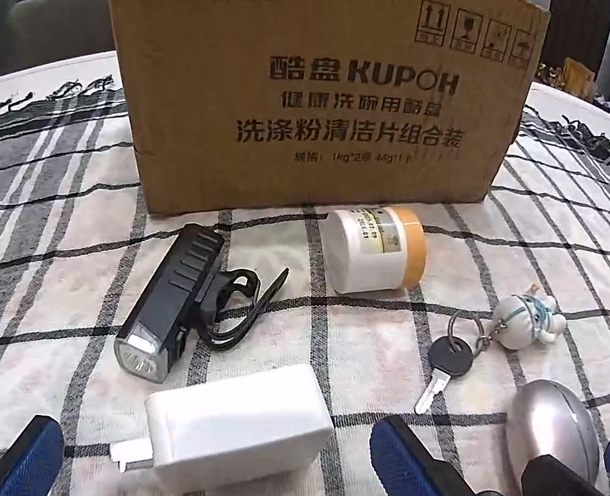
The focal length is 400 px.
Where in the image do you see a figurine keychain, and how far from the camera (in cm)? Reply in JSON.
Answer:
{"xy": [489, 334], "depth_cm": 18.5}

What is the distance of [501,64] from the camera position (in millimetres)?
189

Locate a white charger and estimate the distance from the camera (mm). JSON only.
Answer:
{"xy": [238, 428], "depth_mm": 100}

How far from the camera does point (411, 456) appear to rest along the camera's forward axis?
8.7 centimetres

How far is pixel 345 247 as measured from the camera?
0.174m

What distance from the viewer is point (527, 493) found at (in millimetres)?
109

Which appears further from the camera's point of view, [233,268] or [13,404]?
[233,268]

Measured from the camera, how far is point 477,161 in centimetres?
24.1

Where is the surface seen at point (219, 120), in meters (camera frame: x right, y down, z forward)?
(-0.039, -0.062, 0.183)

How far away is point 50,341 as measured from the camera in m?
0.153

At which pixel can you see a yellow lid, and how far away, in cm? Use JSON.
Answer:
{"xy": [412, 247], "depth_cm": 17.8}

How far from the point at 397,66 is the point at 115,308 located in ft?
0.599

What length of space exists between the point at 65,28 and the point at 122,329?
57.5 centimetres

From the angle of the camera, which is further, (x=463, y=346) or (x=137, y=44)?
(x=463, y=346)

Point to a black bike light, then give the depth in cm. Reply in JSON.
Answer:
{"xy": [173, 300], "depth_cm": 15.0}

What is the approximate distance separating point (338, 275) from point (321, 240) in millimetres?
38

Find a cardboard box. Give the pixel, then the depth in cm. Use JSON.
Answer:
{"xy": [319, 102], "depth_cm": 18.9}

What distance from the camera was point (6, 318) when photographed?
158 millimetres

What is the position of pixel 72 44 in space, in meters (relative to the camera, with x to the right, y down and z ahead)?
(-0.326, -0.330, 0.479)

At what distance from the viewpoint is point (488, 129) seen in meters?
0.223

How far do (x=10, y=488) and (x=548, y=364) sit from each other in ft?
0.774

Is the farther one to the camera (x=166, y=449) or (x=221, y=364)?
(x=221, y=364)
